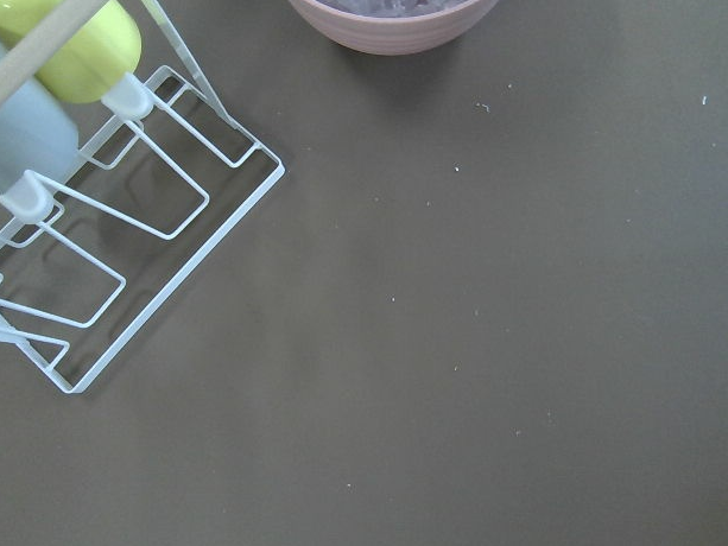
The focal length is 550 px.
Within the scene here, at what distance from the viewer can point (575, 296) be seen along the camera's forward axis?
0.40m

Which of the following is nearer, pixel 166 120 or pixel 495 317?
pixel 495 317

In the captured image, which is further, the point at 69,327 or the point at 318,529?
the point at 69,327

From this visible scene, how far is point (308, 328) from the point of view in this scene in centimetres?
39.9

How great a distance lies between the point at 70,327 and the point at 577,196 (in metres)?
0.39

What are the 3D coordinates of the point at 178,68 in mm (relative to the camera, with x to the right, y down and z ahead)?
(-149, -164, 443)

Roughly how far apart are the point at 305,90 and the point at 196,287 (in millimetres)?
176

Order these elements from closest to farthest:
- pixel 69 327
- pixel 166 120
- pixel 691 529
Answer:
pixel 691 529, pixel 69 327, pixel 166 120

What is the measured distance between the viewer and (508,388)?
0.39 metres

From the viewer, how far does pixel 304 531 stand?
371 millimetres

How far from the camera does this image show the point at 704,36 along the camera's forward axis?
0.43 meters

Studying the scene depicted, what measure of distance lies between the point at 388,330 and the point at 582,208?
169mm

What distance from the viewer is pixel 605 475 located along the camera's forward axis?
1.216 ft

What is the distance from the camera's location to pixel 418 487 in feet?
1.23

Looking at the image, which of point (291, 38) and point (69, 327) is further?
point (291, 38)

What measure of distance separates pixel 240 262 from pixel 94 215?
121 mm

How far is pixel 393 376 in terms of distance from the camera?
38.9 centimetres

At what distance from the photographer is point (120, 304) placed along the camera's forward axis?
16.04 inches

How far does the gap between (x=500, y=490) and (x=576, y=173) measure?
9.23 inches

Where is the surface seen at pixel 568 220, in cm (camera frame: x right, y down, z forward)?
(15.0, -3.9, 40.7)

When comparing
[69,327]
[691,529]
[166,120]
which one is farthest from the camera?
[166,120]

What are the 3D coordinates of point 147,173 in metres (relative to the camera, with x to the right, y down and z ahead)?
(-0.167, -0.077, 0.426)

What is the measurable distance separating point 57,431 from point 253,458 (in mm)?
144
